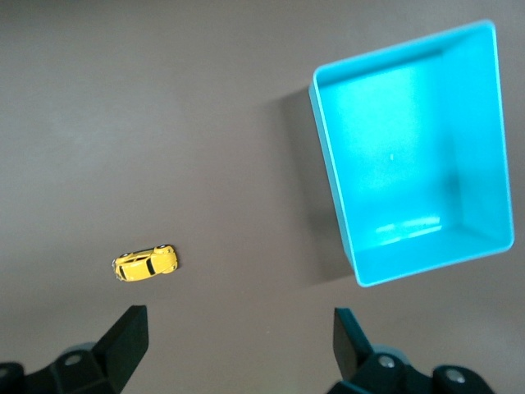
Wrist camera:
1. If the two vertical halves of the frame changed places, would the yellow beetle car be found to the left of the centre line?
no
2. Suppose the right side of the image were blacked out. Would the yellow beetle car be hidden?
no
